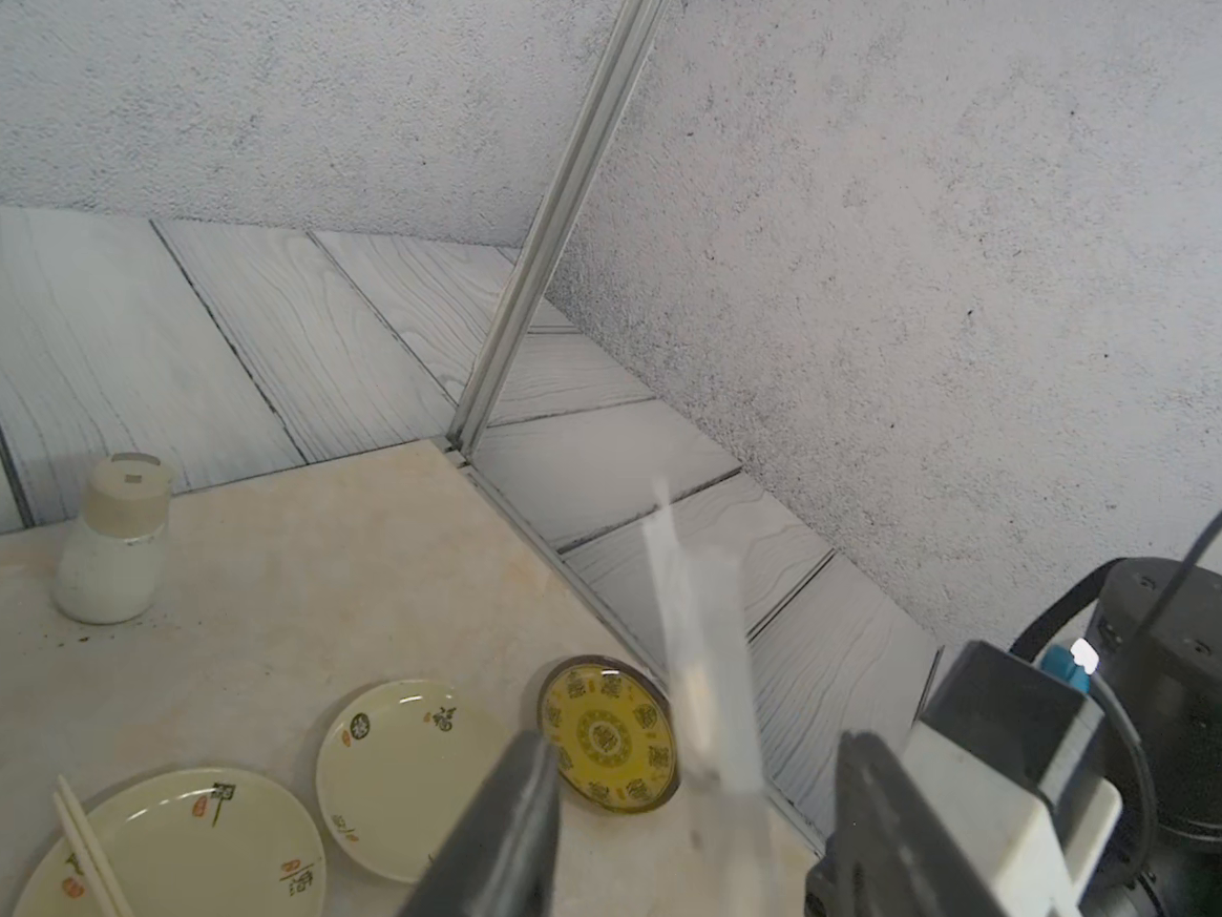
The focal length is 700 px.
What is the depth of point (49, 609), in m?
0.50
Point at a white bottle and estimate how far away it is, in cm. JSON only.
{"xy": [117, 538], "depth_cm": 48.5}
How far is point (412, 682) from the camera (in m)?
0.58
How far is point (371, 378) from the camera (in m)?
0.76
